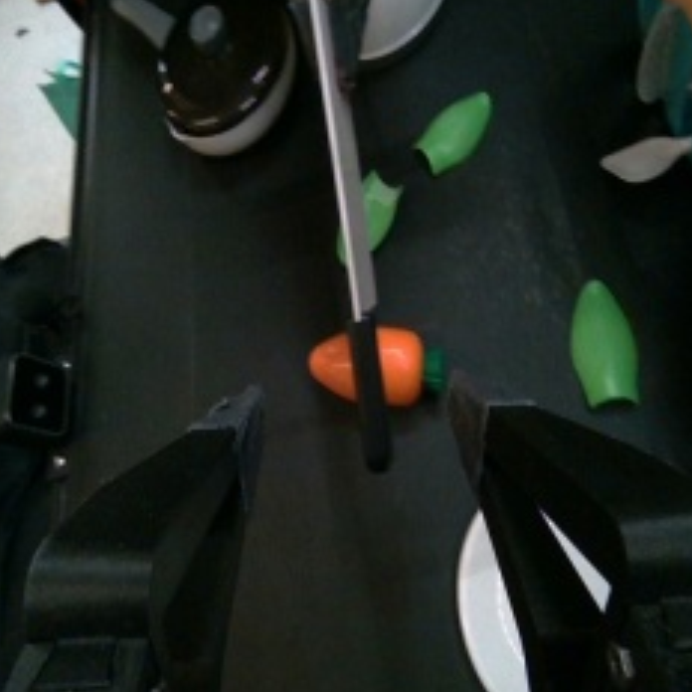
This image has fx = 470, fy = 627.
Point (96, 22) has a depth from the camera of 50.6 cm.
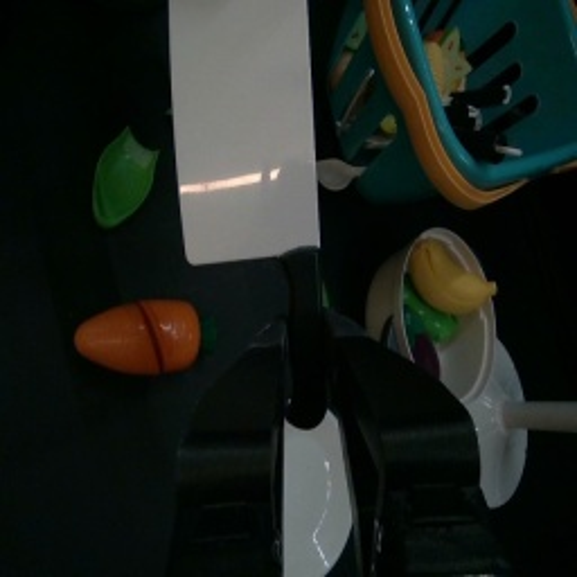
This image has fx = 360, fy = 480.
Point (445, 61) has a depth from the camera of 31.3 cm.
